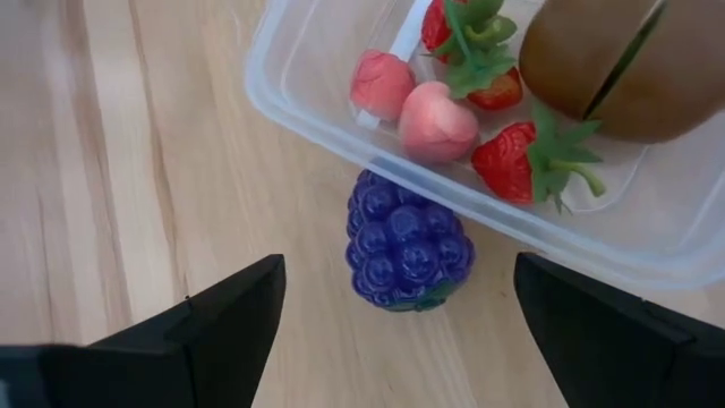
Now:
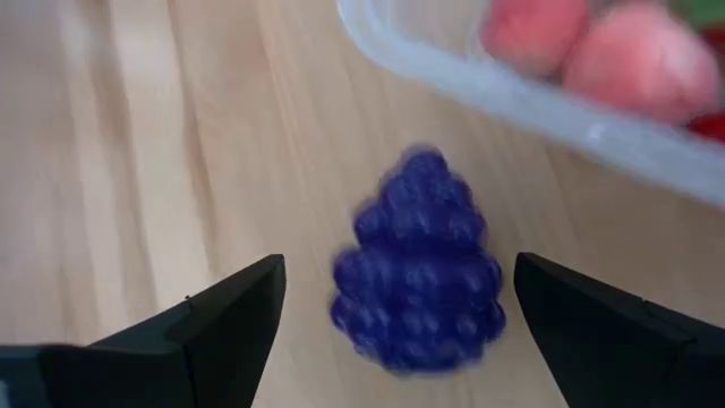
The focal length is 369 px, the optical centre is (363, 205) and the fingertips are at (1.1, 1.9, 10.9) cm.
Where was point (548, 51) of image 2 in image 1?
[386, 107]
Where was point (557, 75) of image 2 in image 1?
[395, 123]
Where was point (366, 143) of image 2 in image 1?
[287, 174]
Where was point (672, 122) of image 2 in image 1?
[445, 156]
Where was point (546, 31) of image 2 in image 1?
[382, 95]
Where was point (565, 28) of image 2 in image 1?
[392, 94]
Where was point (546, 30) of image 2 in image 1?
[382, 94]
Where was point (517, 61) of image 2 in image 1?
[370, 113]
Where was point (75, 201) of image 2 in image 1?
[58, 211]
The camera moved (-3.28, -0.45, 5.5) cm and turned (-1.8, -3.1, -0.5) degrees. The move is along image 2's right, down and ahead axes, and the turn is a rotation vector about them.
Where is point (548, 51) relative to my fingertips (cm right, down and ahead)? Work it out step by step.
Same point in image 1: (386, 107)
Lens distortion: small
Without the rotation = (386, 107) rotated by (1.8, 3.1, 0.5) degrees = (407, 94)
Shift in x = 407 - 548 = -141 px
Pixels from centre = 407 - 363 = 44 px
Depth = (focal length * move right - pixels from centre * move ahead) / shift = (369 * (-3.28) - 44 * 5.5) / (-141) = (-1210.32 - 242) / (-141) = -1452.32 / (-141) = 10.3 cm
Right of the camera = (x - centre x) * depth / focal length = (548 - 363) * 10.3 / 369 = 5.2 cm
Down from the camera = (y - centre y) * depth / focal length = (51 - 205) * 10.3 / 369 = -4.3 cm
From the fingertips = (right, down, depth) - fingertips = (5.2, -4.3, 10.3) - (1.1, 1.9, 10.9) = (4.1, -6.2, -0.6) cm
Between the fingers? no
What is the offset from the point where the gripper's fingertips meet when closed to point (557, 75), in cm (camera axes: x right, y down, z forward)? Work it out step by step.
Same point in image 1: (395, 123)
Lens distortion: small
Without the rotation = (395, 123) rotated by (1.8, 3.1, 0.5) degrees = (416, 111)
Shift in x = 416 - 557 = -141 px
Pixels from centre = 416 - 363 = 53 px
Depth = (focal length * move right - pixels from centre * move ahead) / shift = (369 * (-3.28) - 53 * 5.5) / (-141) = (-1210.32 - 291.5) / (-141) = -1501.82 / (-141) = 10.7 cm
Right of the camera = (x - centre x) * depth / focal length = (557 - 363) * 10.7 / 369 = 5.6 cm
Down from the camera = (y - centre y) * depth / focal length = (75 - 205) * 10.7 / 369 = -3.8 cm
From the fingertips = (right, down, depth) - fingertips = (5.6, -3.8, 10.7) - (1.1, 1.9, 10.9) = (4.5, -5.7, -0.2) cm
Between the fingers? no
